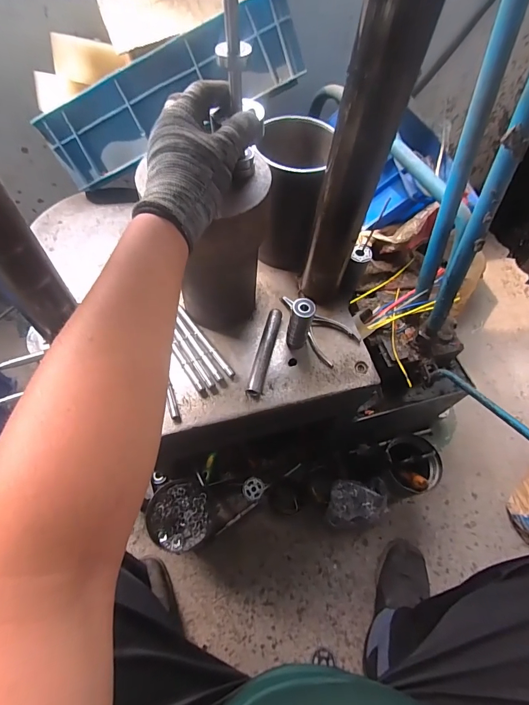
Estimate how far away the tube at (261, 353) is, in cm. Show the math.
Edges: (276, 308), (252, 398)
Real size ≈ 13.8 cm
Size in the image = √((276 − 252)² + (398 − 308)²) = 93 px
Focal length ≈ 360 px
Distance from the camera = focal length × real size / size in the image = 360 × 13.8 / 93 = 53.4 cm
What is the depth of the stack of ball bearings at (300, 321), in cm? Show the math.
Edges: (307, 298), (290, 350)
Real size ≈ 7.8 cm
Size in the image = √((307 − 290)² + (350 − 298)²) = 55 px
Distance from the camera = focal length × real size / size in the image = 360 × 7.8 / 55 = 51.1 cm
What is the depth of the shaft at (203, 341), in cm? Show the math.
Edges: (177, 313), (232, 380)
Real size ≈ 12.7 cm
Size in the image = √((232 − 177)² + (380 − 313)²) = 87 px
Distance from the camera = focal length × real size / size in the image = 360 × 12.7 / 87 = 52.6 cm
